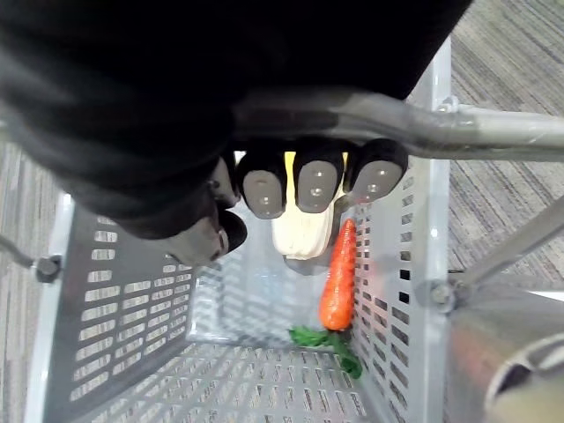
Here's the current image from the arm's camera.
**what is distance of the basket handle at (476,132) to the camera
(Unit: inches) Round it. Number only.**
3

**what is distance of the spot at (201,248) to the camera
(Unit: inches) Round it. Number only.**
3

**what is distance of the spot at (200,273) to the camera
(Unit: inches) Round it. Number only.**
14

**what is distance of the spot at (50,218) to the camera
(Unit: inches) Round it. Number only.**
23

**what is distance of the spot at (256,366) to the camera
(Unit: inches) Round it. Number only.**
11

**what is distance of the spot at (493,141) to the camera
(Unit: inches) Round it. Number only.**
3

